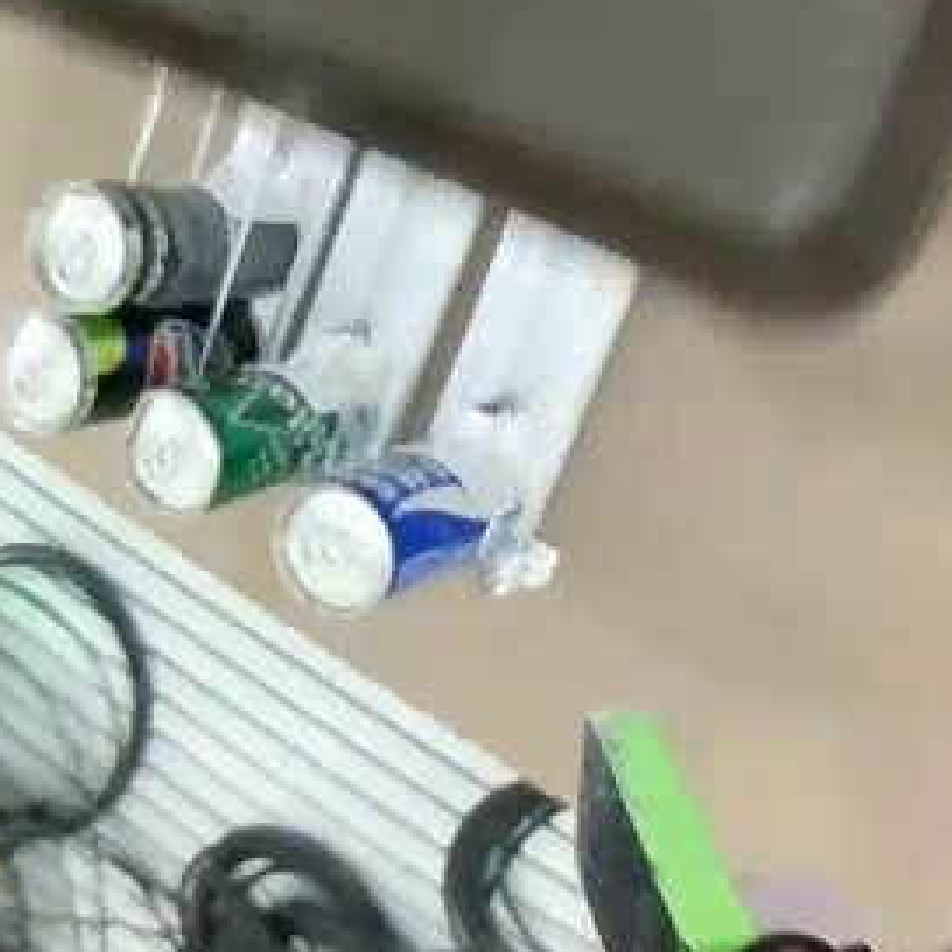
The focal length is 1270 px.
The can seen at (106, 243) width (mm)? 51 millimeters
